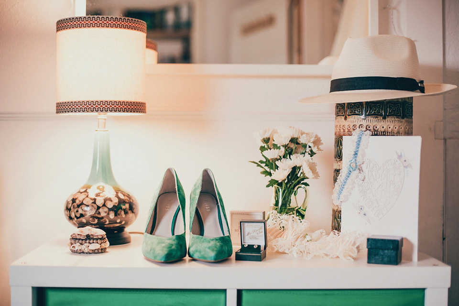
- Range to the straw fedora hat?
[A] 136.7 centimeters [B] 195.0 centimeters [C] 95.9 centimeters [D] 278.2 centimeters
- C
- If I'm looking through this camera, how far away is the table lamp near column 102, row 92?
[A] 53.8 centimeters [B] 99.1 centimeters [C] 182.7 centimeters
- B
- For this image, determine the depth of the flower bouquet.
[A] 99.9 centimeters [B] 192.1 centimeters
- A
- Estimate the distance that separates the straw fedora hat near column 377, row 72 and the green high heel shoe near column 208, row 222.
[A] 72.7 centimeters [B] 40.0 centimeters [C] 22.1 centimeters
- B
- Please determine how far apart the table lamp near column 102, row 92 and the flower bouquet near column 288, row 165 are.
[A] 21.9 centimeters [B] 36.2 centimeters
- B
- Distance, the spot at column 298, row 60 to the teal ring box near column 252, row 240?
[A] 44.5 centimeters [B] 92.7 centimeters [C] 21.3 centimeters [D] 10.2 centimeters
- A
